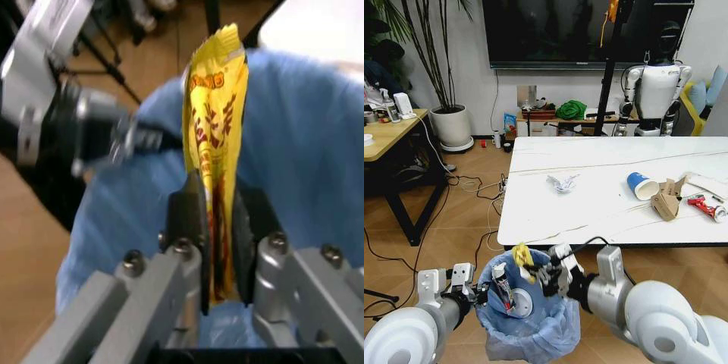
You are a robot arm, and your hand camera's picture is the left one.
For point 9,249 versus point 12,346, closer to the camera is point 12,346.
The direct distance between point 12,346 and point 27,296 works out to 0.17m.
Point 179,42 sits 1.79m from the camera.
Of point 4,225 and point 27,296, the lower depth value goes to point 27,296.
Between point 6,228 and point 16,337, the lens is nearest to point 16,337.
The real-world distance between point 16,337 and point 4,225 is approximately 0.52m.
